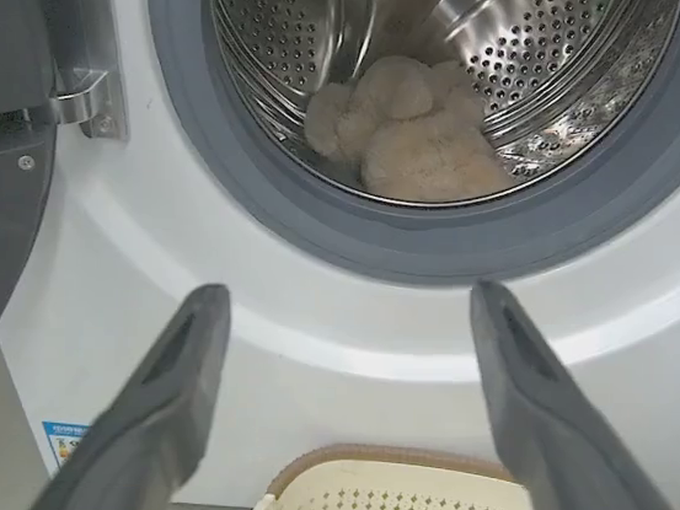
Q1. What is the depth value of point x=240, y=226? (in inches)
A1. around 16.1 in

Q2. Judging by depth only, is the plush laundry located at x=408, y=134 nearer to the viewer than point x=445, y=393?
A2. no

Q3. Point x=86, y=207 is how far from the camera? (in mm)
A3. around 385 mm

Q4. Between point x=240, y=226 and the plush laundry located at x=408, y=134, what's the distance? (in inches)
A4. around 10.0 in

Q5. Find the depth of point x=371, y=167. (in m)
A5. around 0.619 m

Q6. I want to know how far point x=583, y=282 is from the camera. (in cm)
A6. around 41.8 cm

